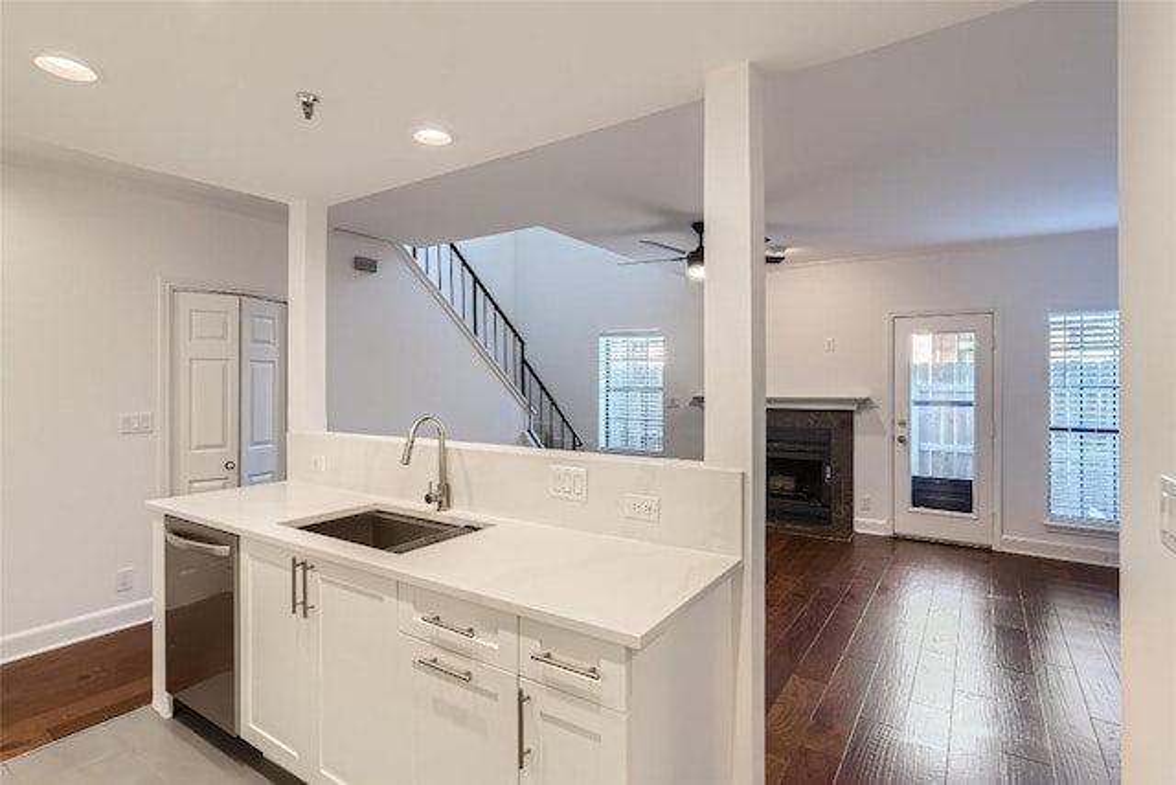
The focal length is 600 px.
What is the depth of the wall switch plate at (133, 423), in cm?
348.0
